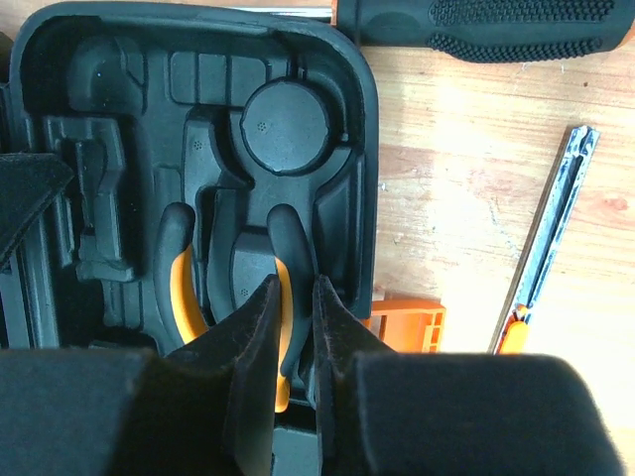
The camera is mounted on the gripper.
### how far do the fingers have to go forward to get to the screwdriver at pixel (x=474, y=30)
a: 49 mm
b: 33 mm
a: 49 mm

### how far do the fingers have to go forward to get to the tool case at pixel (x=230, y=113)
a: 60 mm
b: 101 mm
a: 60 mm

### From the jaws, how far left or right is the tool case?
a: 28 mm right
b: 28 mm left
b: 28 mm left

